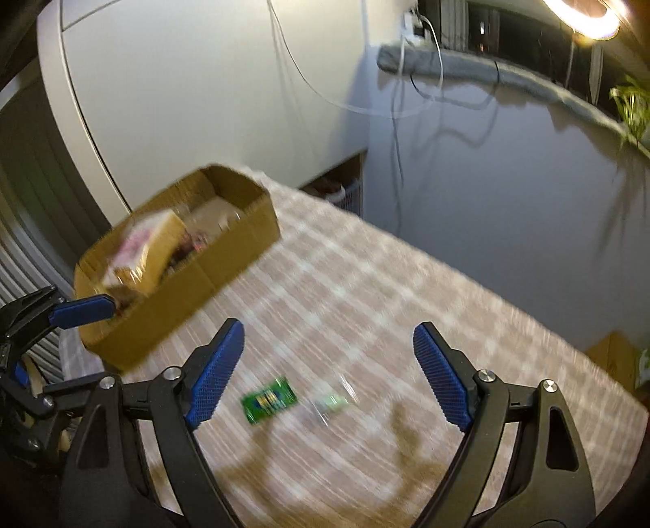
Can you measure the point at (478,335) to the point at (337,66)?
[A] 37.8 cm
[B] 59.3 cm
B
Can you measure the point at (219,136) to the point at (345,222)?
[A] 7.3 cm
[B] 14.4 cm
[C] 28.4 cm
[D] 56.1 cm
C
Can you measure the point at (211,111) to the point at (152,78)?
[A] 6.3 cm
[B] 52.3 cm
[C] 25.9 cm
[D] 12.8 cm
D
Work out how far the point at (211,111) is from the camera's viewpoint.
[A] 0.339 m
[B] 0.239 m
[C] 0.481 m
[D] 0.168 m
A
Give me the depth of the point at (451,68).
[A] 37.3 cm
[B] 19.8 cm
A
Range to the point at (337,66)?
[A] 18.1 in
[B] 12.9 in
A
